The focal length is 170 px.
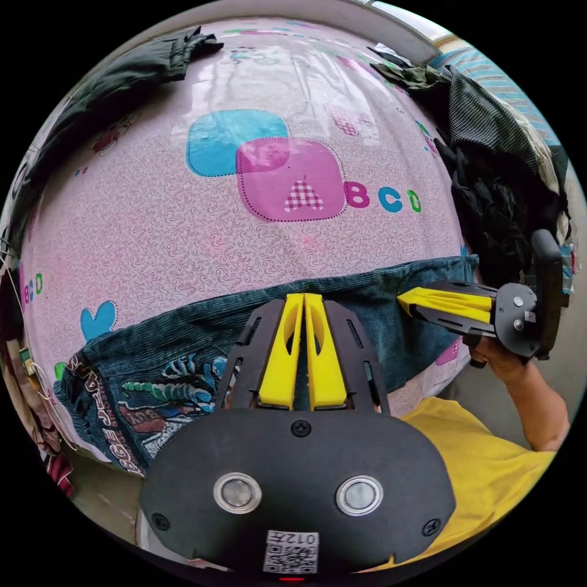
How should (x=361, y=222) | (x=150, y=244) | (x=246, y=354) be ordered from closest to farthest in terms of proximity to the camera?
(x=246, y=354) < (x=150, y=244) < (x=361, y=222)

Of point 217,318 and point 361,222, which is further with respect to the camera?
point 361,222

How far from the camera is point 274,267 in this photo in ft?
0.568

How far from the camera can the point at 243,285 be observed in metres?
0.166

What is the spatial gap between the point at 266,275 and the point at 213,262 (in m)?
0.056

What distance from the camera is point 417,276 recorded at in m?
0.210

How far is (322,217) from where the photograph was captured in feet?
0.596

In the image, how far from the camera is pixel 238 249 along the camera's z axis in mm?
162

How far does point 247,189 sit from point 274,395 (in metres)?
0.188

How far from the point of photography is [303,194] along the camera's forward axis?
174 millimetres

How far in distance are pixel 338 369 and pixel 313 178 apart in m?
0.203

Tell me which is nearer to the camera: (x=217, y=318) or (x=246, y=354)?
(x=246, y=354)

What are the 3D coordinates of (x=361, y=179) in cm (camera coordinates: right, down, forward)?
(8.7, -16.2, 19.1)

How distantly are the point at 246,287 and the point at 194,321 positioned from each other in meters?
0.060

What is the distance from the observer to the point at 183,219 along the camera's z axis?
14.4cm

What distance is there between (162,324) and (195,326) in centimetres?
3.1

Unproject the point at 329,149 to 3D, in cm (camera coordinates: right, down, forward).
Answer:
(4.4, -20.0, 17.6)

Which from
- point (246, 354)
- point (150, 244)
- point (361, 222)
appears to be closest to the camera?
point (246, 354)

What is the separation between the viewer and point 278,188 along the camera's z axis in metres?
0.166

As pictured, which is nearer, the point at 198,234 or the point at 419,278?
the point at 198,234

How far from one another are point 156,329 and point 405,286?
286mm

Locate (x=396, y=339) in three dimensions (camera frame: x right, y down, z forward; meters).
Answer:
(0.133, 0.053, 0.204)

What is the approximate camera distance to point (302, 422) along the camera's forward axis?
1.93 inches
